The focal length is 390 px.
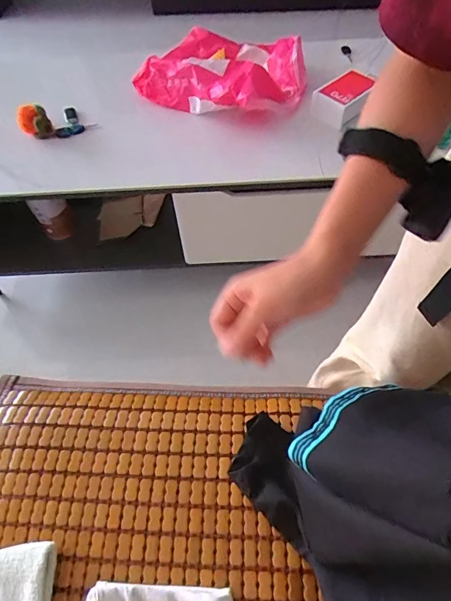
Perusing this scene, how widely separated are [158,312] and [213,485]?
1.192 metres

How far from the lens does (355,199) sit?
1.004ft

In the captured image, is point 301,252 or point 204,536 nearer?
point 301,252

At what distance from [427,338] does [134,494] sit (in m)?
0.449

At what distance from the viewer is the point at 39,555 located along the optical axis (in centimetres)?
48.3

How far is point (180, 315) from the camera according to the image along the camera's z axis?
1.742 metres

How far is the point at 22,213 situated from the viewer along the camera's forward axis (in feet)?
3.503

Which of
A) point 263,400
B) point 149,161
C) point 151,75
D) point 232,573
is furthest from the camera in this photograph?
point 149,161

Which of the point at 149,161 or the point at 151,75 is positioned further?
the point at 149,161

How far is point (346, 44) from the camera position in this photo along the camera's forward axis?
3.872ft

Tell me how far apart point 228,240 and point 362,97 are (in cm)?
45.7

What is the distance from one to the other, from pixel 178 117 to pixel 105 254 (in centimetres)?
48.0

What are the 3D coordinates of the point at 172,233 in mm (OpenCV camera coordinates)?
(-177, -225, 1318)

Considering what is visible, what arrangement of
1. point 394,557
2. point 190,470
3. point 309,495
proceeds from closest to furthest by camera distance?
1. point 394,557
2. point 309,495
3. point 190,470

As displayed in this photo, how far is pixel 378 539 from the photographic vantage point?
287mm

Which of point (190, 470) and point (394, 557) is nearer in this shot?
point (394, 557)

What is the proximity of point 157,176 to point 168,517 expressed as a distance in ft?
2.965

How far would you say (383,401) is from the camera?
0.337 metres

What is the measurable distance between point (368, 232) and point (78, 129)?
0.897 metres

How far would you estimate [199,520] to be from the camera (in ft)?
1.712

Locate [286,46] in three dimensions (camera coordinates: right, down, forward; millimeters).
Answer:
(159, -658, 1019)

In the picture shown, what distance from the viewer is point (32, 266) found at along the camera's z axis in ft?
3.950

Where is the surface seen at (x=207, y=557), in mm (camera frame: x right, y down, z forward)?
(-23, 327, 501)
